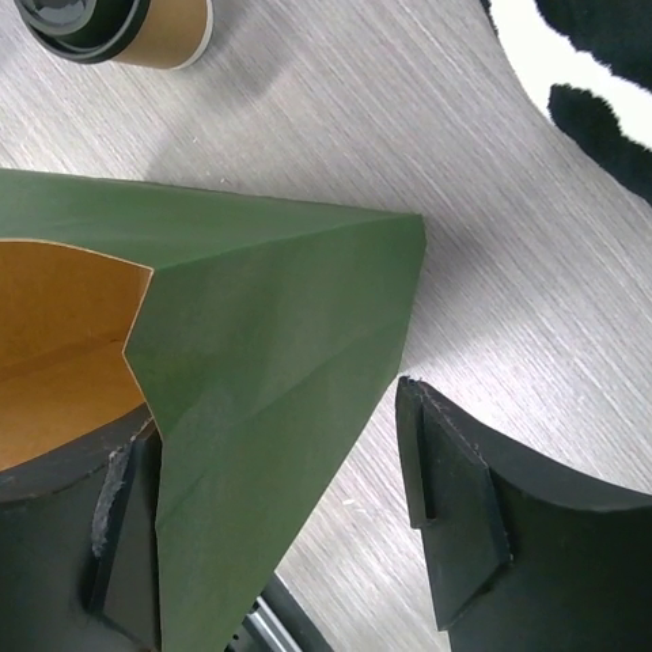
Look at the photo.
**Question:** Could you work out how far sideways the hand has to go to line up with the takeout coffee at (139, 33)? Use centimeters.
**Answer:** 9.1 cm to the left

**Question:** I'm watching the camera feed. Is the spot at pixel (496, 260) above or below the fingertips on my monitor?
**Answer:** above

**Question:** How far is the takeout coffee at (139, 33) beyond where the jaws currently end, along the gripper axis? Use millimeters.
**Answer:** roughly 219 mm

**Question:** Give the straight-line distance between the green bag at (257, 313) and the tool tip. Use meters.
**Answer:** roughly 0.035 m

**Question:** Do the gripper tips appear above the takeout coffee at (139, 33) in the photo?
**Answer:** no

